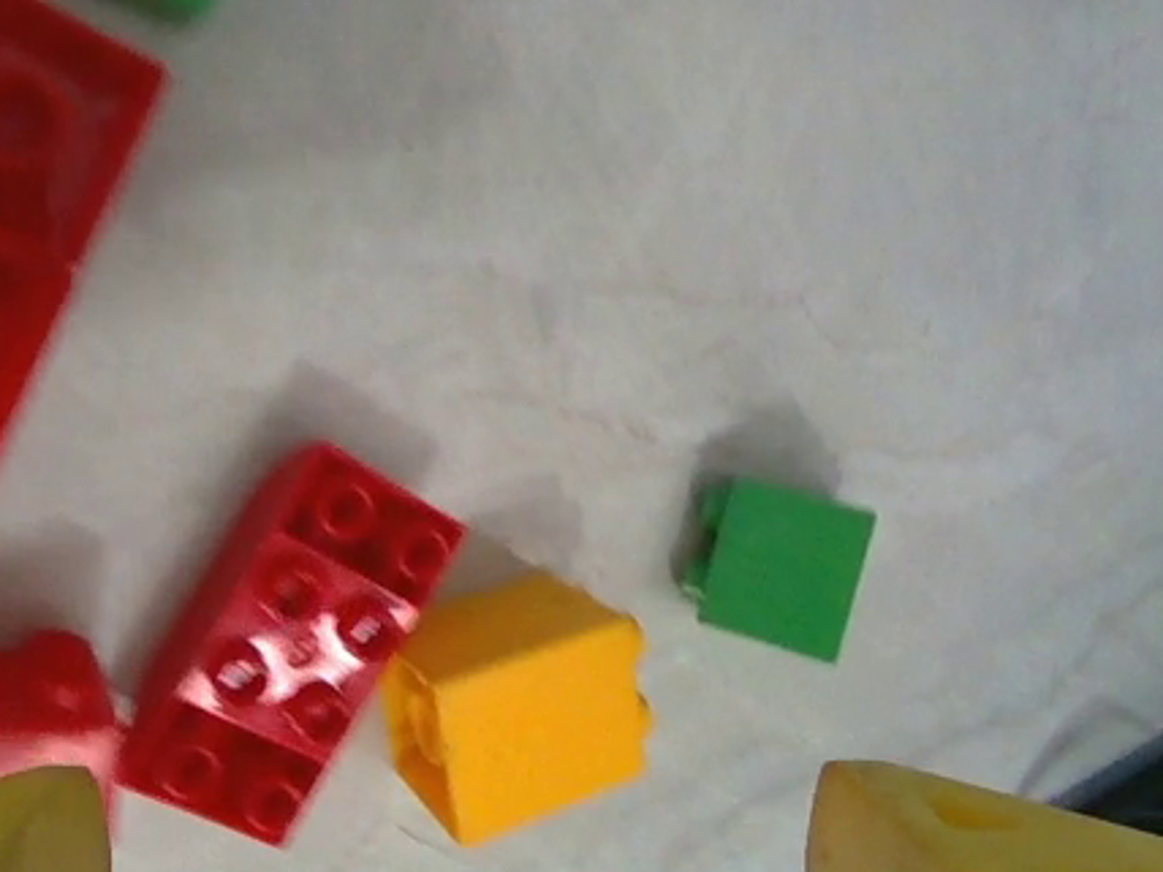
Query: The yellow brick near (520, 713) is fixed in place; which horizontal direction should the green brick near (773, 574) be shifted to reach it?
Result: Left.
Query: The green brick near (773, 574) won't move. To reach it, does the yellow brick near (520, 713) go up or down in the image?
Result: Up.
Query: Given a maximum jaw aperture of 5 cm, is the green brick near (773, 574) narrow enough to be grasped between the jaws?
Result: Yes.
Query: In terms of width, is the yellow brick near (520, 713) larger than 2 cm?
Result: Yes.
